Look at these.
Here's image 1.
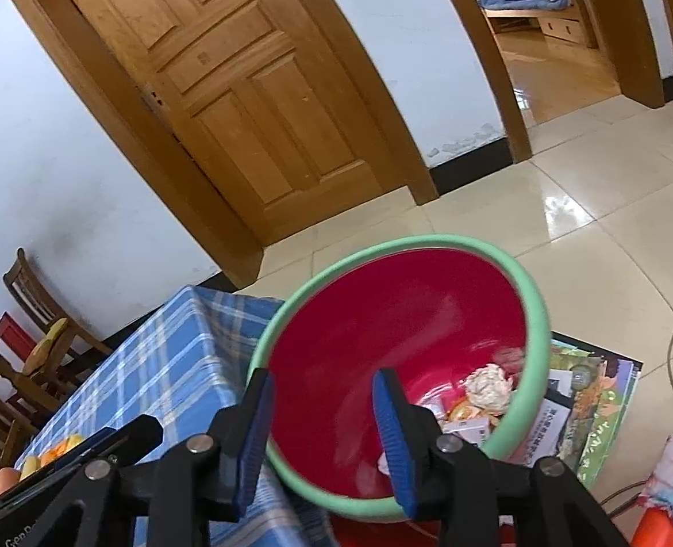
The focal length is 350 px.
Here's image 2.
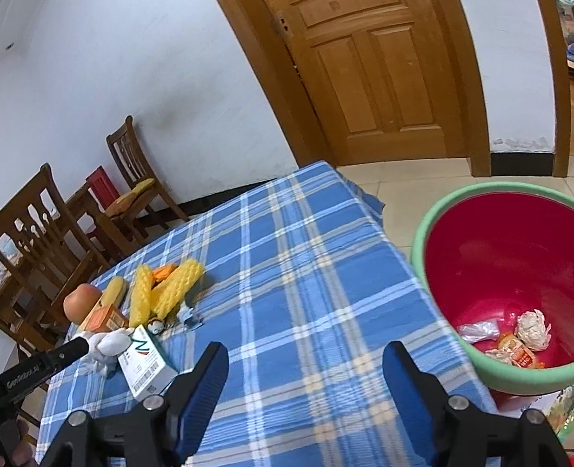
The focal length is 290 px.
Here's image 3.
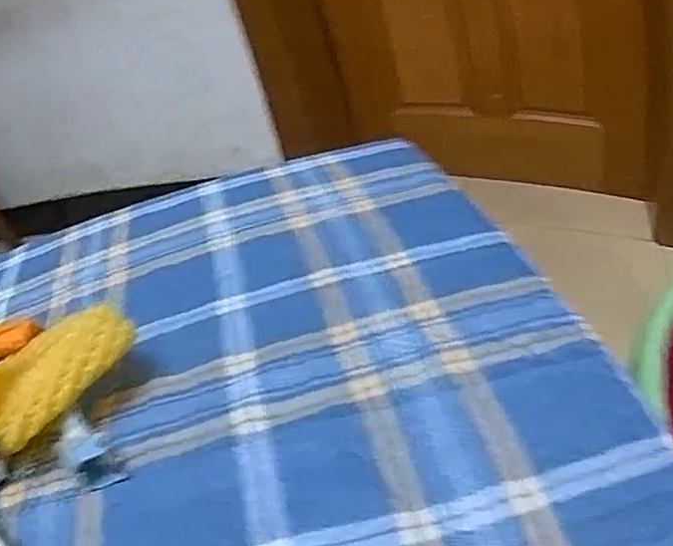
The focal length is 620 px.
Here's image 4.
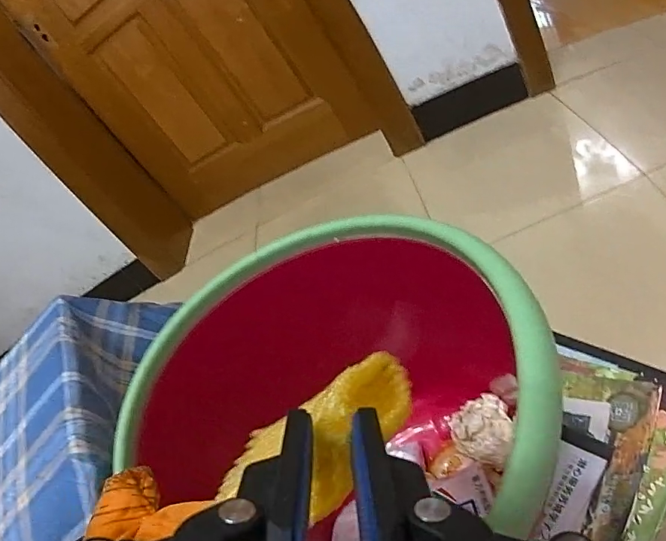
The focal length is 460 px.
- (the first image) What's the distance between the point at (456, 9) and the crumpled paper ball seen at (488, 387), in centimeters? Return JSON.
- {"value_cm": 115.9}
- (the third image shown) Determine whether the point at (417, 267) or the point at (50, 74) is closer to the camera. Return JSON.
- {"value": "point at (417, 267)"}
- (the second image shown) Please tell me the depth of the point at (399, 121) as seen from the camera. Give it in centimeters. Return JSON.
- {"value_cm": 134.7}
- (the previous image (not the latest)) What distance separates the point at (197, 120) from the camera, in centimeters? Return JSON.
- {"value_cm": 150.8}
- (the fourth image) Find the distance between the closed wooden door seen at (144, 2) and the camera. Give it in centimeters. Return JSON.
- {"value_cm": 112.9}
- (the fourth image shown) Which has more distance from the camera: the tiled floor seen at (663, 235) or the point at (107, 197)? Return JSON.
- {"value": "point at (107, 197)"}
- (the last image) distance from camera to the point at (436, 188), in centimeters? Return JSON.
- {"value_cm": 113.0}
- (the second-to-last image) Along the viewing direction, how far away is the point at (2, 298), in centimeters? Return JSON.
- {"value_cm": 36.1}
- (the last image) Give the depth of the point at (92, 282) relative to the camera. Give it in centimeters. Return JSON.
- {"value_cm": 151.3}
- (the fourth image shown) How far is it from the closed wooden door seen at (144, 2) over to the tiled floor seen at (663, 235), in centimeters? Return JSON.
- {"value_cm": 145.1}
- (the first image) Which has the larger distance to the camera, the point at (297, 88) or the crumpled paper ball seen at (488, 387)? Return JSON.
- {"value": "point at (297, 88)"}
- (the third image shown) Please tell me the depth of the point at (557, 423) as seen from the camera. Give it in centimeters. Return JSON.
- {"value_cm": 20.4}
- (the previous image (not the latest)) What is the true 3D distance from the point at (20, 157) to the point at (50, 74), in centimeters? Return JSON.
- {"value_cm": 33.9}
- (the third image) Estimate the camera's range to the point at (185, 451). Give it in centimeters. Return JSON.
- {"value_cm": 21.9}
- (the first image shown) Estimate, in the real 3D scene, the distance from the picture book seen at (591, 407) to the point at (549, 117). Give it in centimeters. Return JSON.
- {"value_cm": 156.8}
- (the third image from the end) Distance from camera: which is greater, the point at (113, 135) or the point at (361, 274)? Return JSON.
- {"value": "point at (113, 135)"}
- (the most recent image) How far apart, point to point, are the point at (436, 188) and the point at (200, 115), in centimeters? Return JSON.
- {"value_cm": 80.0}
